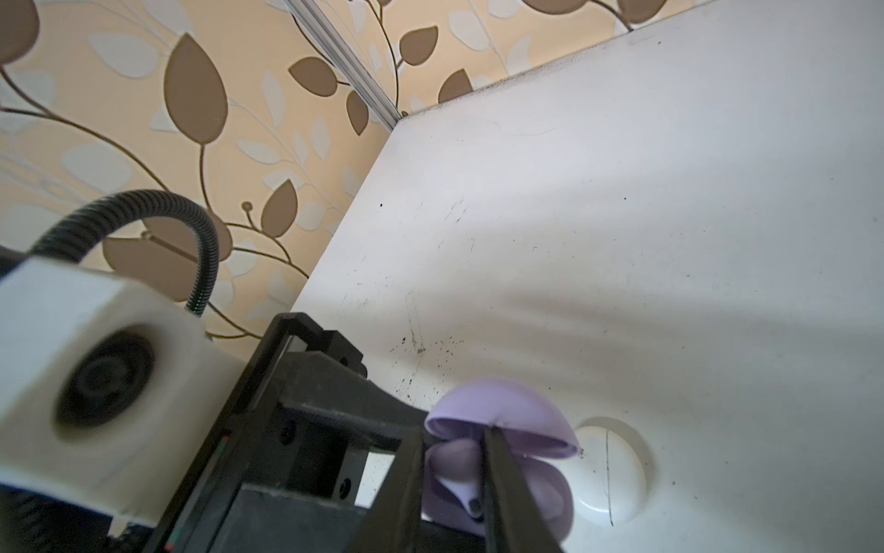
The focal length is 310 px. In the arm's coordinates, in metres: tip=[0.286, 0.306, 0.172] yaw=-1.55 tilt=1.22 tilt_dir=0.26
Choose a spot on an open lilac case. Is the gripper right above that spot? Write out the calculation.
Open lilac case: pixel (507, 407)
Going straight down, the gripper lands at: (577, 490)
Gap right in the picture ≈ 0.019 m, after correcting for the viewing angle (in raw pixels, the point is left of the landing spot)
Gap up in the picture ≈ 0.008 m
Picture right, in the arm's axes = (cos(yaw), sin(yaw)) = (cos(-1.55), sin(-1.55)) = (0.021, -1.000)
Picture up, in the arm's axes = (-sin(yaw), cos(yaw)) = (1.000, 0.021)
Move = gap right × picture right + gap up × picture up = 0.019 × (0.021, -1.000) + 0.008 × (1.000, 0.021) = (0.008, -0.019) m
New position = tip + move = (0.286, 0.306) + (0.008, -0.019) = (0.294, 0.287) m
Length of the move = √(0.008² + (-0.019)²) = 0.021 m
Lined up (within 0.02 m)? 0.021 ≥ 0.02, so no
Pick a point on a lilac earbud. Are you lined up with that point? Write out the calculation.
Lilac earbud: pixel (455, 462)
Going straight down, the gripper lands at: (577, 490)
Gap right in the picture ≈ 0.003 m
Gap up in the picture ≈ -0.005 m, after correcting for the viewing angle (in raw pixels, the point is above the landing spot)
Picture right, in the arm's axes = (cos(yaw), sin(yaw)) = (cos(-1.55), sin(-1.55)) = (0.021, -1.000)
Picture up, in the arm's axes = (-sin(yaw), cos(yaw)) = (1.000, 0.021)
Move = gap right × picture right + gap up × picture up = 0.003 × (0.021, -1.000) + (-0.005) × (1.000, 0.021) = (-0.005, -0.003) m
New position = tip + move = (0.286, 0.306) + (-0.005, -0.003) = (0.281, 0.303) m
Length of the move = √((-0.005)² + (-0.003)²) = 0.006 m
Lined up (within 0.02 m)? 0.006 < 0.02, so yes
